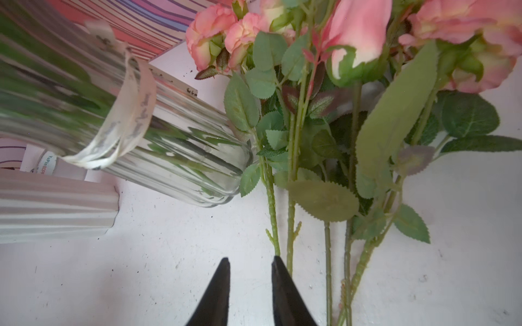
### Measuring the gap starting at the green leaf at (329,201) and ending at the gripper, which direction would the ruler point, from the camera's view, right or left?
Left

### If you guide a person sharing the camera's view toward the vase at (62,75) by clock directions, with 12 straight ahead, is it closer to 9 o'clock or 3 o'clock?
9 o'clock

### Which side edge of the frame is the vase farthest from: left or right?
Right

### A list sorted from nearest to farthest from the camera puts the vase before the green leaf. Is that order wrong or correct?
Correct

